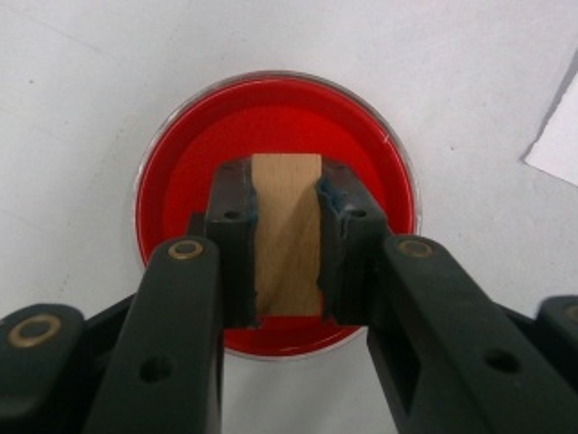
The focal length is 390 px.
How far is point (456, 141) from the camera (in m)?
0.116
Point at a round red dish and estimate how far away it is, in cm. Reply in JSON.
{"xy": [266, 113], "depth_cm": 10.7}
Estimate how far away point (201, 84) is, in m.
0.120
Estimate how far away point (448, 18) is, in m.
0.114
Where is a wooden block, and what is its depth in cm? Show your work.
Position in the image: (284, 172)
Edges: (286, 154), (286, 313)
Size in pixels = 313 − 154 = 159 px
True size ≈ 3.8 cm
Distance = focal length × true size ÷ size in pixels = 390 × 3.8 ÷ 159 = 9.3 cm
